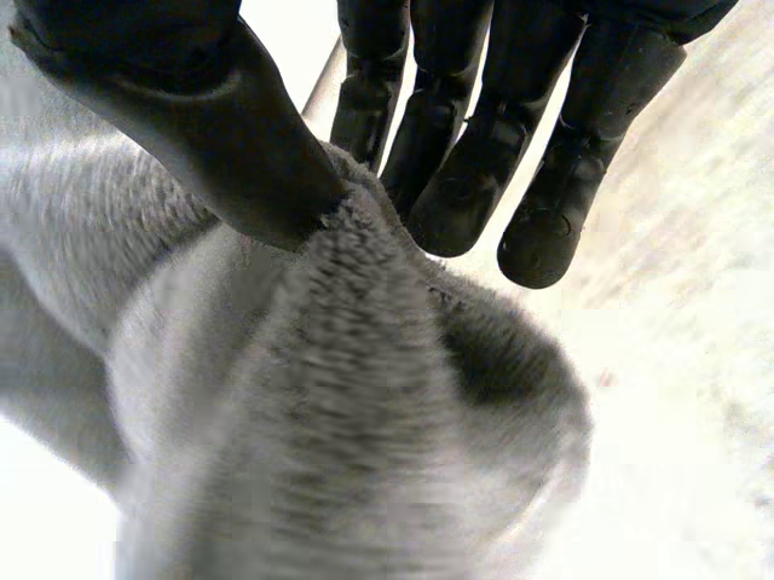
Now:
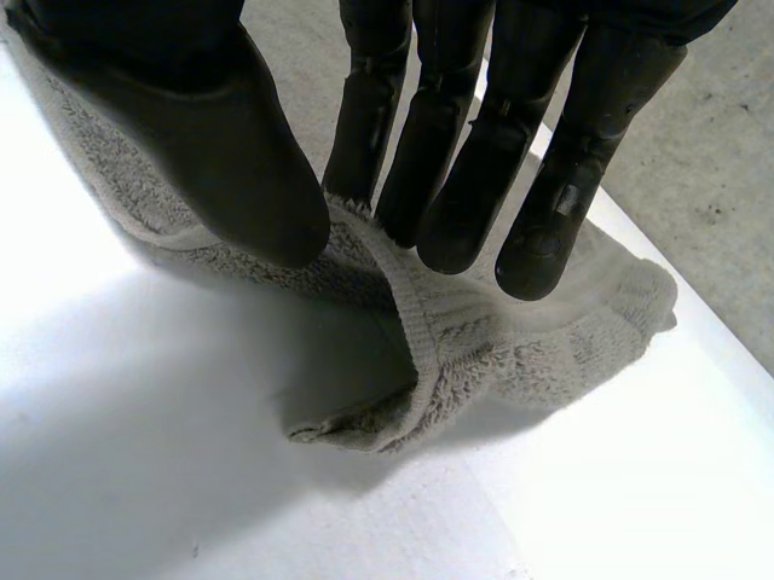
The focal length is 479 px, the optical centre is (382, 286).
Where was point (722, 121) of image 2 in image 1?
[600, 302]
